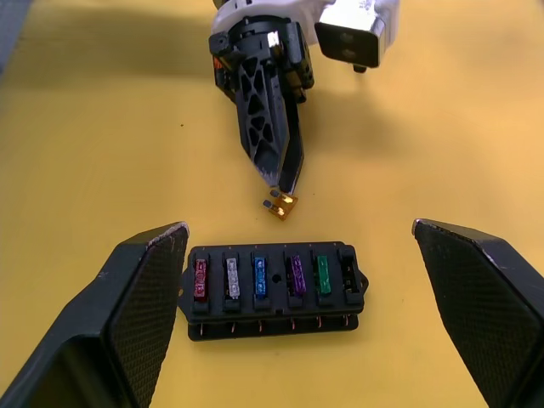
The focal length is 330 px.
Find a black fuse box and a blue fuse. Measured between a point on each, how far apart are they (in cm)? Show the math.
Black fuse box: at (310, 288), depth: about 16.8 cm
Blue fuse: at (259, 263), depth: about 17.0 cm
Gap across the image: about 2.9 cm
Depth gap = 17.0 - 16.8 = 0.2 cm
Distance = sqrt(gap across the image^2 + depth gap^2) = sqrt(2.9^2 + 0.2^2) = 2.9 cm
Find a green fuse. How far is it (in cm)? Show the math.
Location: (321, 259)
Edge pixels: (322, 255), (325, 294)
Apparent size = sqrt((325 - 322)^2 + (294 - 255)^2) = 39 px
True size: about 2.0 cm
Depth = focal length * true size / apparent size = 330 * 2.0 / 39 = 16.9 cm
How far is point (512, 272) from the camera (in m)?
0.066
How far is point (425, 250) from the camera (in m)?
0.099
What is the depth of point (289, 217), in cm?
21.3
